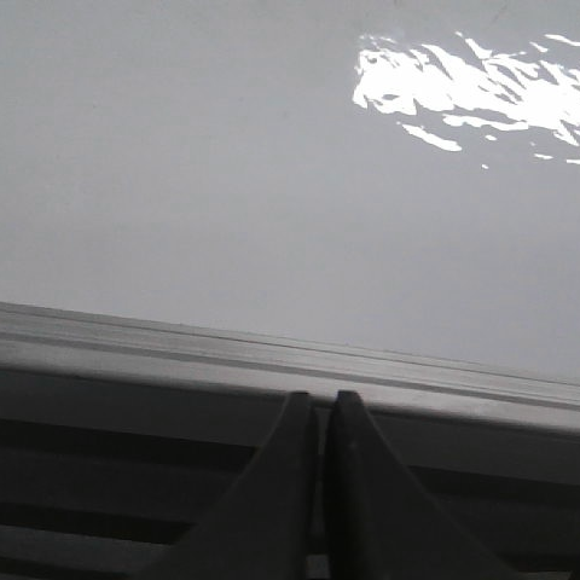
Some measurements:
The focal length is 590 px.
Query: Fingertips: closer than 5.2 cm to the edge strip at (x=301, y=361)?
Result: no
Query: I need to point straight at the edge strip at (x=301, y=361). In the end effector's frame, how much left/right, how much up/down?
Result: left by 0.7 cm, down by 2.7 cm
